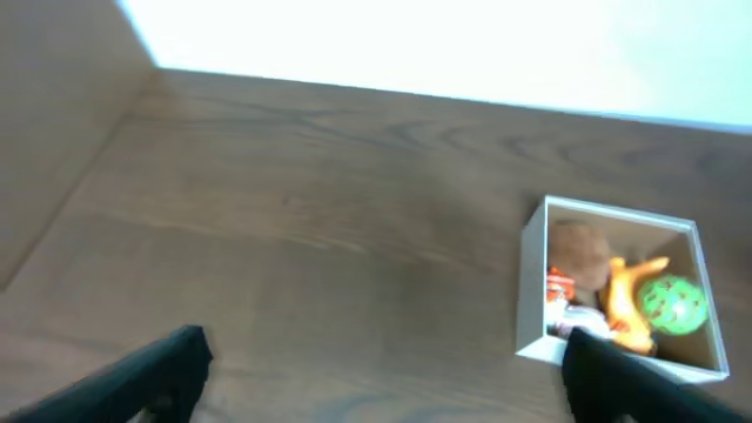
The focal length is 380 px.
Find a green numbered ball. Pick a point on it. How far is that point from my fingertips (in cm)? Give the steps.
Where the fingertips would meet: pixel (374, 347), depth ≈ 9.5 cm
Green numbered ball: pixel (672, 303), depth ≈ 41.4 cm
Ahead = object depth - fingertip depth = 41.4 - 9.5 = 31.9 cm
Right of the fingertips ≈ 32.3 cm
Down from the fingertips ≈ 6.7 cm
Straight-line distance = √(ahead² + right² + down²) = √(31.9² + 32.3² + 6.7²) = 45.9 cm
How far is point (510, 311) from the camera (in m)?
0.525
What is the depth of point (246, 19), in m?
0.661
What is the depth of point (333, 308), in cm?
52.9
